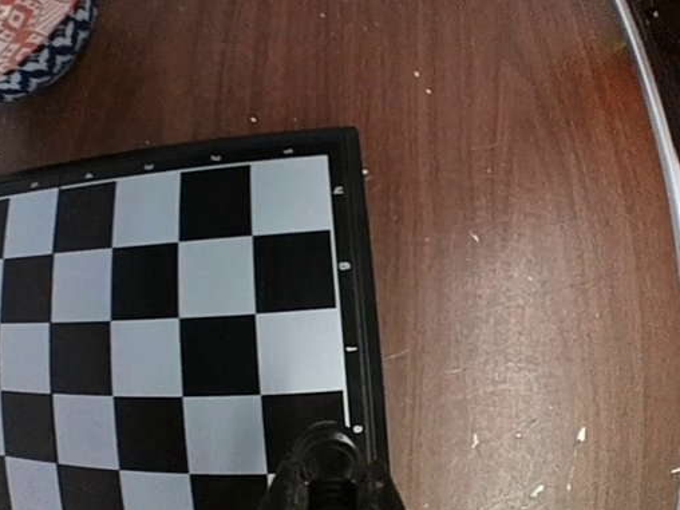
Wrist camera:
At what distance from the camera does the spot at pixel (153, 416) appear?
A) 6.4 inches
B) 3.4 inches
A) 6.4 inches
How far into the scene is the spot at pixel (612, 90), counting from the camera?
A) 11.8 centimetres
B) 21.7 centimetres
B) 21.7 centimetres
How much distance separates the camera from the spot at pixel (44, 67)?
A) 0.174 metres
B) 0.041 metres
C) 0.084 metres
A) 0.174 metres
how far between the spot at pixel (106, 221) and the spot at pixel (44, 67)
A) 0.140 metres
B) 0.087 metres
B) 0.087 metres
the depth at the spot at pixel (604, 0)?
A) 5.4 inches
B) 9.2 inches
B) 9.2 inches
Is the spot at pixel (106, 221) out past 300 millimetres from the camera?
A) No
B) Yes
A) No
